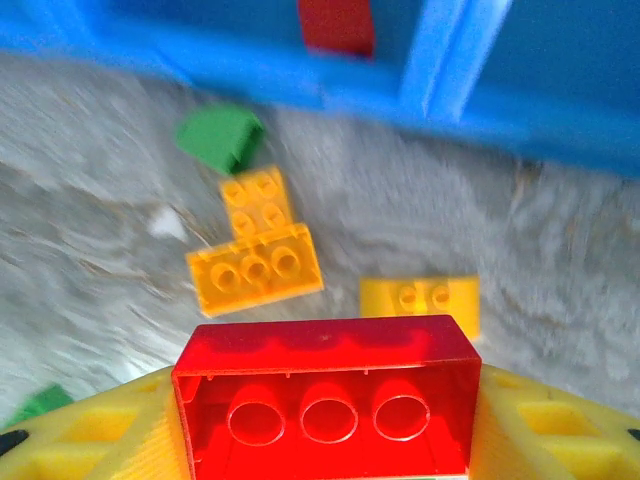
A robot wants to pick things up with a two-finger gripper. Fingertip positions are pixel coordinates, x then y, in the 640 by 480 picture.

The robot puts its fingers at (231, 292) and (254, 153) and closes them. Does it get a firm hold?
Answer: No

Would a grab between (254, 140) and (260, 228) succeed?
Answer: No

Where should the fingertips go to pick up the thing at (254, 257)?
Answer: [[216, 218], [310, 190]]

